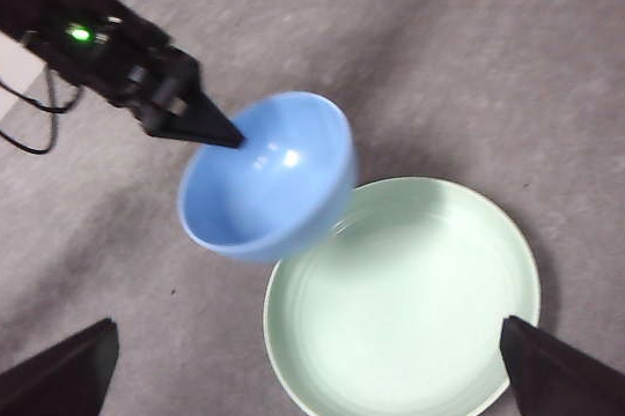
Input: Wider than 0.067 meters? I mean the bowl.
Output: Yes
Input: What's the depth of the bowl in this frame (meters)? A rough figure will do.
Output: ~0.42 meters
